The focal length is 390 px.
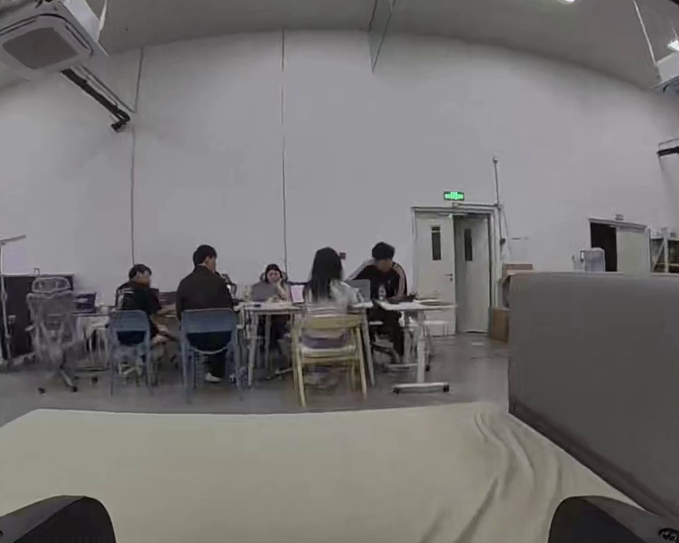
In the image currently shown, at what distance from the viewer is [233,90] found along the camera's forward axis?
607.1cm

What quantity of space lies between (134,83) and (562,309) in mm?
7431

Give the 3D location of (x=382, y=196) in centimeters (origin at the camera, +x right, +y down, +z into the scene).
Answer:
(69.1, -122.2, 625.9)

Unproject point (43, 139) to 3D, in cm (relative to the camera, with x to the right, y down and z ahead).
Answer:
(-551.3, -269.7, 569.3)

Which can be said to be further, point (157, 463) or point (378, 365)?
point (378, 365)

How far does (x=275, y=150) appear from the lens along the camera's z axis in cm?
611.1

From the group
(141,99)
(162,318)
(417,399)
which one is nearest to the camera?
(417,399)

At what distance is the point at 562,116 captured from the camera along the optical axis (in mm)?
6658

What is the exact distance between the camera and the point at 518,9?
5.341 metres

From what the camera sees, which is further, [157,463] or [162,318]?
[162,318]

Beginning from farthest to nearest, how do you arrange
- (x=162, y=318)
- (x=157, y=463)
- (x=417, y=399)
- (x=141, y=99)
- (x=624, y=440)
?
(x=141, y=99), (x=162, y=318), (x=417, y=399), (x=157, y=463), (x=624, y=440)

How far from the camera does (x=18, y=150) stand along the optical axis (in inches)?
221.38

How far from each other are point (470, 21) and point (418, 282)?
4.882 m

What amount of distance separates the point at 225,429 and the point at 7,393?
11.655ft

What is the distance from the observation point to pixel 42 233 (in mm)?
5685

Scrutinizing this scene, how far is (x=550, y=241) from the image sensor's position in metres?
6.565

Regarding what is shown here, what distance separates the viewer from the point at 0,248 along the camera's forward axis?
18.216 feet

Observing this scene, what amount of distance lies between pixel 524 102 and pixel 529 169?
139.0cm

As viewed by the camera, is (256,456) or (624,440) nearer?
(624,440)

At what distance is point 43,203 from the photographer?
569.3cm

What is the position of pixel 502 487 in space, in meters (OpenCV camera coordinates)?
(0.393, 0.499, 0.767)

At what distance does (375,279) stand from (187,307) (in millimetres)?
1889

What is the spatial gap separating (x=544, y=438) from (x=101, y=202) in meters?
6.954
